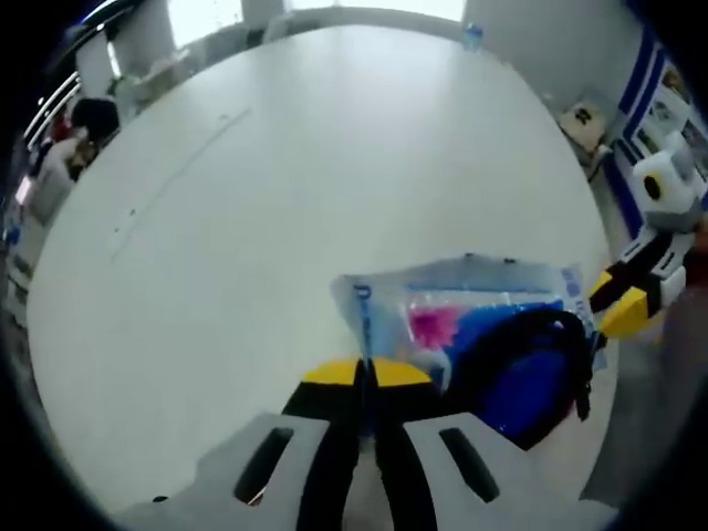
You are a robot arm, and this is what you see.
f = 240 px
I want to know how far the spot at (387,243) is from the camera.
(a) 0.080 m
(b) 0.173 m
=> b
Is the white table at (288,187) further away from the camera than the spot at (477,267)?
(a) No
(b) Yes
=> b
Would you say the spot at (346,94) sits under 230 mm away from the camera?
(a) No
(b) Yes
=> a
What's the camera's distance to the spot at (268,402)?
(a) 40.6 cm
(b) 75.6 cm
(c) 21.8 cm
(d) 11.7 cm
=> d
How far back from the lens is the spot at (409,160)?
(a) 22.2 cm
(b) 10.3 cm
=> a
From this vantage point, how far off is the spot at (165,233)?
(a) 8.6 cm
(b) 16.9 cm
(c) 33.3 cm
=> b
